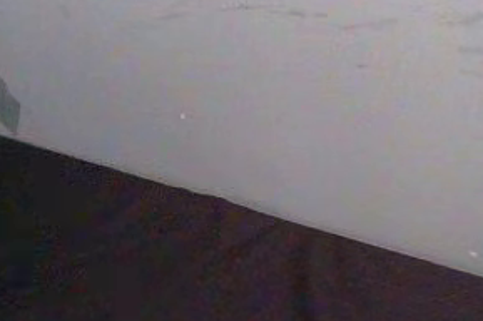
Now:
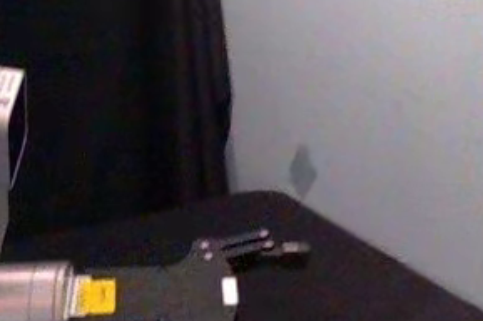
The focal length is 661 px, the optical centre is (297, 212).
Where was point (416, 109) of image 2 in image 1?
[84, 9]
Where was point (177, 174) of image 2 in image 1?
out of view
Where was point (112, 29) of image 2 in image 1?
out of view
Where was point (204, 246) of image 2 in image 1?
out of view
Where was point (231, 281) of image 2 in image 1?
out of view
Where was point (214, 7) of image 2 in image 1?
out of view
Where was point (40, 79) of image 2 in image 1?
out of view
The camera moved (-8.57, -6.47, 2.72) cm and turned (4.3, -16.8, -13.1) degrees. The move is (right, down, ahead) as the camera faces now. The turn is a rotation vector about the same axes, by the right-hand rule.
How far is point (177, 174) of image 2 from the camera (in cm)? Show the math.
Match in image 1: out of view, so can't triangulate
Estimated depth ≈ 100.8 cm
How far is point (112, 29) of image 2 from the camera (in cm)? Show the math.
Match in image 1: out of view, so can't triangulate
Estimated depth ≈ 92.3 cm
